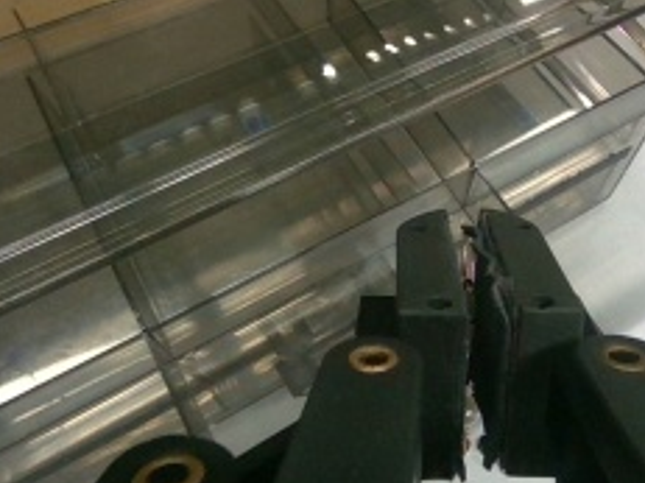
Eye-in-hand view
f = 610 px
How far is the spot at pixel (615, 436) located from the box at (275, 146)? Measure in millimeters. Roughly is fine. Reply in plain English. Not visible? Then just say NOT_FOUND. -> The distance is about 72mm.
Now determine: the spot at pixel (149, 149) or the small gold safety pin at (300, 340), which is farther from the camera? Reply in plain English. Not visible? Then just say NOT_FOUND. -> NOT_FOUND
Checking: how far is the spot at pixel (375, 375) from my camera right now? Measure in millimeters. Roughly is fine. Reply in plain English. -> The depth is 69mm.
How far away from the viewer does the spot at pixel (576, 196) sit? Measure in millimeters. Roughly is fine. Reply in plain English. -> About 192mm from the camera.
